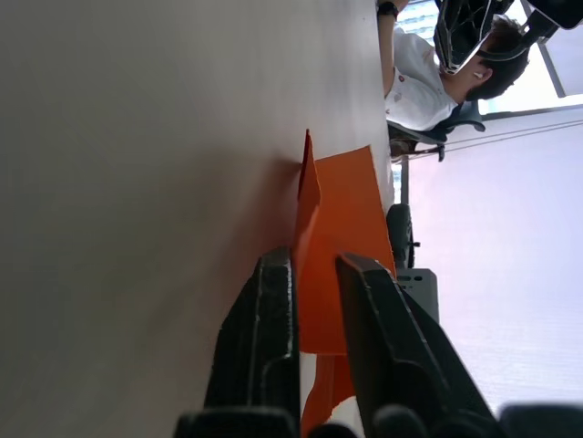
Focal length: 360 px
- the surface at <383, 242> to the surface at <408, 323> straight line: 4 inches
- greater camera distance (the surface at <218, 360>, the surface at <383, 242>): the surface at <383, 242>
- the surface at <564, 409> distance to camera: 2 inches
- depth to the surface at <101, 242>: 3 inches
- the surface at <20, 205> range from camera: 2 inches
